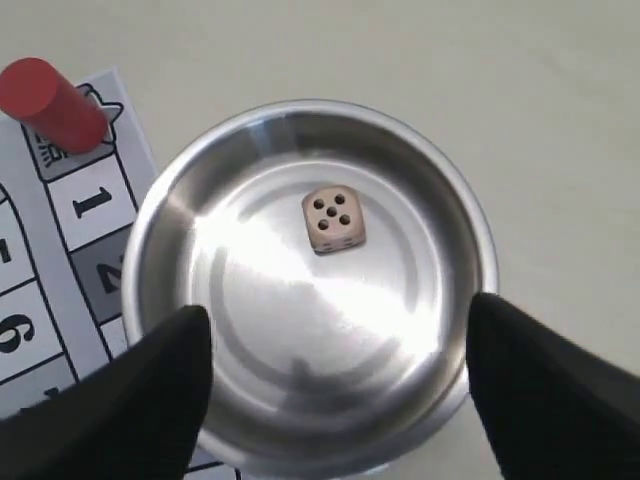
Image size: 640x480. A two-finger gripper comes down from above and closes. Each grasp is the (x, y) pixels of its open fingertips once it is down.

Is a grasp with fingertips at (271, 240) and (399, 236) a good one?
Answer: Yes

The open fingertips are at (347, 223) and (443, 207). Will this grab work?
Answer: No

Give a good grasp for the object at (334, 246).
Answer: [[288, 230], [380, 218]]

